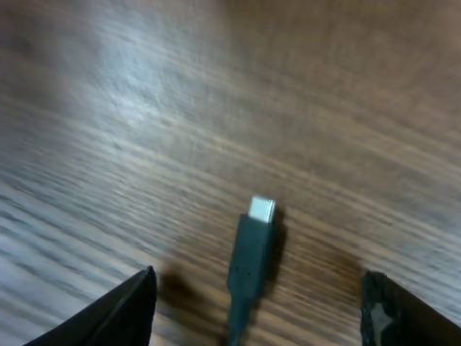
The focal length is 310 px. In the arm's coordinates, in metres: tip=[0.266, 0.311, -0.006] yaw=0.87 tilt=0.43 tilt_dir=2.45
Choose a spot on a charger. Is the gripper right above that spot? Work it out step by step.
Charger: pixel (248, 259)
Where the gripper would land: (260, 286)
Gap right in the image ≈ -0.004 m
Gap up in the image ≈ 0.009 m
Image right, in the arm's axes = (cos(yaw), sin(yaw)) = (cos(0.87), sin(0.87)) = (0.645, 0.764)
Image up, in the arm's axes = (-sin(yaw), cos(yaw)) = (-0.764, 0.645)
Move = gap right × image right + gap up × image up = -0.004 × (0.645, 0.764) + 0.009 × (-0.764, 0.645) = (-0.009, 0.003) m
Goal = tip + move = (0.266, 0.311) + (-0.009, 0.003) = (0.257, 0.314) m
Length of the move = √((-0.009)² + 0.003²) = 0.009 m
Lined up (within 0.02 m)? 0.009 < 0.02, so yes
